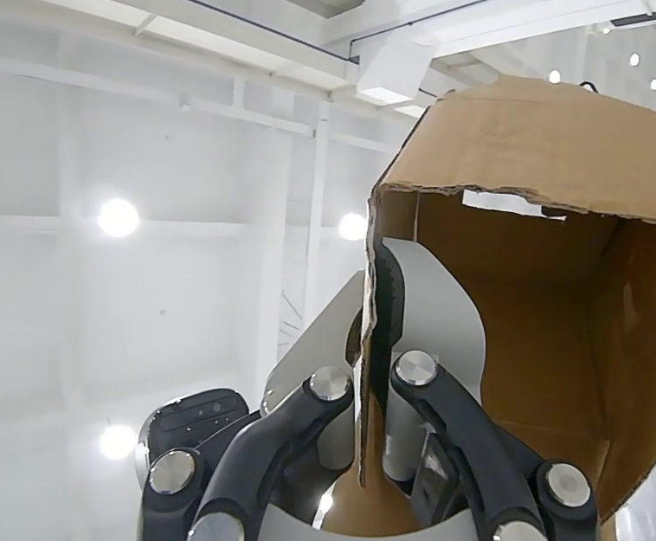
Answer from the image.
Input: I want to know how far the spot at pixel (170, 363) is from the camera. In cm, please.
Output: 513.7 centimeters
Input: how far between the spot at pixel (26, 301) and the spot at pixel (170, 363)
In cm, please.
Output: 155.7 centimeters
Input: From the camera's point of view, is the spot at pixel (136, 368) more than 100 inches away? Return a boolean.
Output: true
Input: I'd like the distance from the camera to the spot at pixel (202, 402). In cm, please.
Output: 65.6 centimeters
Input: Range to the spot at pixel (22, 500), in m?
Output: 4.582 meters
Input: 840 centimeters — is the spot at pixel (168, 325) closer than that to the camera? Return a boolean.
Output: true
